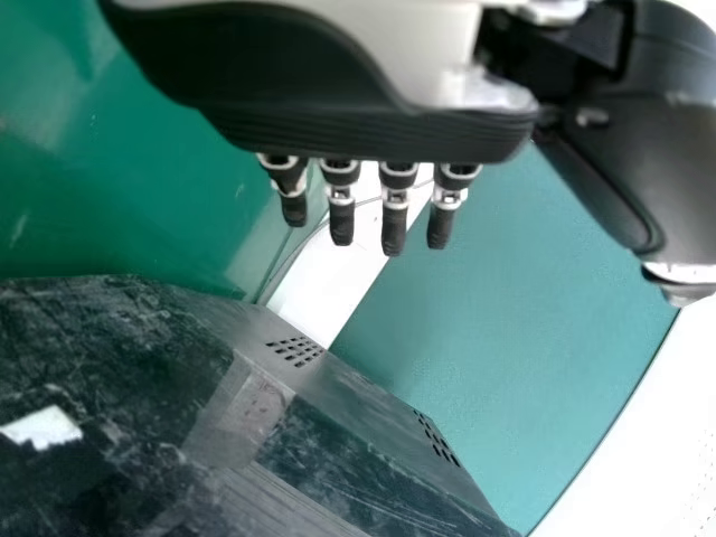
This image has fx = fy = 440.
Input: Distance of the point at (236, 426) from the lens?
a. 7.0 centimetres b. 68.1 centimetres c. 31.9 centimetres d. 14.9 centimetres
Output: d.
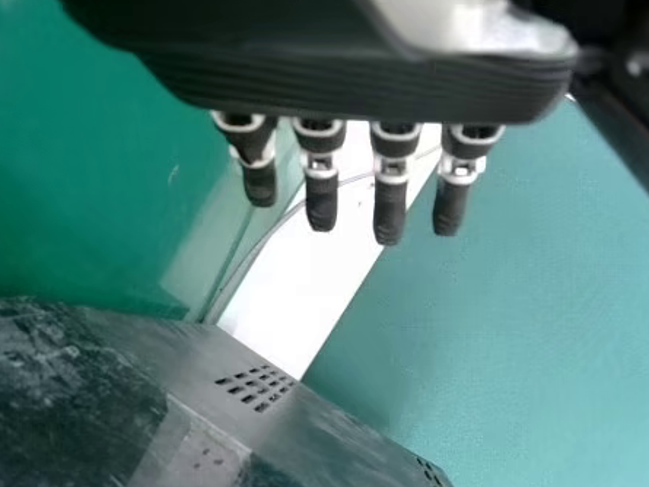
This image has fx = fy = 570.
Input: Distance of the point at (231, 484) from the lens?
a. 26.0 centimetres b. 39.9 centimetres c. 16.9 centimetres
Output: c.
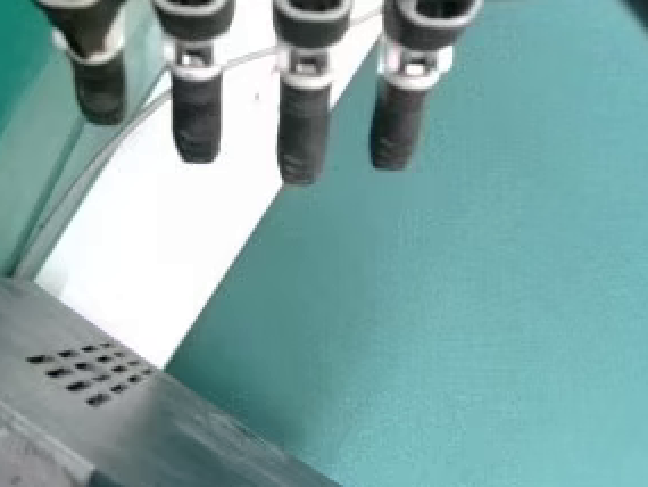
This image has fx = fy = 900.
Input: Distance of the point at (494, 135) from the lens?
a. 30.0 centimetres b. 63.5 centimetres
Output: b.
